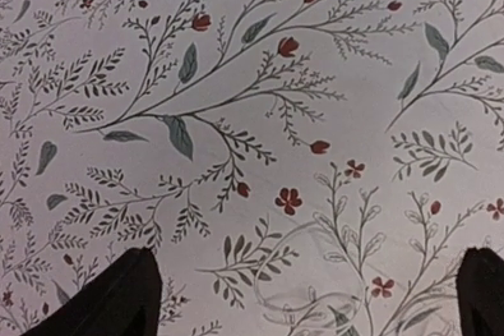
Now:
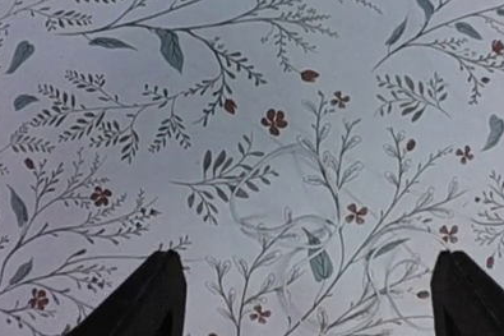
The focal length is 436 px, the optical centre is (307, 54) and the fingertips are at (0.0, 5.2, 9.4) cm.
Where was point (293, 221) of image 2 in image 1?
[317, 300]
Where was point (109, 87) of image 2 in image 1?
[127, 181]
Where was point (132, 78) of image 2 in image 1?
[147, 170]
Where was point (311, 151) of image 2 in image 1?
[329, 227]
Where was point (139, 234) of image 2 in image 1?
[173, 321]
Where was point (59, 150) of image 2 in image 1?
[92, 245]
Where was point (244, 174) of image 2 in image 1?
[264, 257]
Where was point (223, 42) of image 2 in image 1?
[229, 123]
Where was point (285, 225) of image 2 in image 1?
[310, 304]
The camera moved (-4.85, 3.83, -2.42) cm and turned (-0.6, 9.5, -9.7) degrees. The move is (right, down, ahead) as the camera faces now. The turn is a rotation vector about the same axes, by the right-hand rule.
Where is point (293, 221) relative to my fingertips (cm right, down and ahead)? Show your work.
Match in image 1: (317, 300)
Lens distortion: noticeable, but triangulation still works here
Without the rotation = (317, 300) rotated by (0.6, -9.5, 9.7) degrees = (203, 290)
Parallax in x = 203 − 293 = -90 px
Pixels from centre = 203 − 307 = -104 px
Depth = (focal length × move right − pixels from centre × move ahead) / parallax = (436 × (-4.85) − (-104) × (-2.42)) / (-90) = (-2114.6 − 251.68) / (-90) = -2366.28 / (-90) = 26.3 cm
Right of the camera ≈ -0.9 cm
Down from the camera ≈ 10.6 cm
From the fingertips = (right, down, depth) − fingertips = (-0.9, 10.6, 26.3) − (0.0, 5.2, 9.4) = (-0.9, 5.4, 16.9) cm
If I closed now, would that point be between the fingertips? no
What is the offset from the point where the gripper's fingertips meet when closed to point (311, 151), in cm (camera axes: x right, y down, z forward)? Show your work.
Match in image 1: (329, 227)
Lens distortion: small
Without the rotation = (329, 227) rotated by (0.6, -9.5, 9.7) degrees = (227, 219)
Parallax in x = 227 − 311 = -84 px
Pixels from centre = 227 − 307 = -80 px
Depth = (focal length × move right − pixels from centre × move ahead) / parallax = (436 × (-4.85) − (-80) × (-2.42)) / (-84) = (-2114.6 − 193.6) / (-84) = -2308.2 / (-84) = 27.5 cm
Right of the camera = (x − centre x) × depth / focal length = (311 − 307) × 27.5 / 436 = 0.3 cm
Down from the camera = (y − centre y) × depth / focal length = (151 − 54) × 27.5 / 436 = 6.1 cm
From the fingertips = (right, down, depth) − fingertips = (0.3, 6.1, 27.5) − (0.0, 5.2, 9.4) = (0.3, 0.9, 18.1) cm
If I closed now, would that point be between the fingertips? no
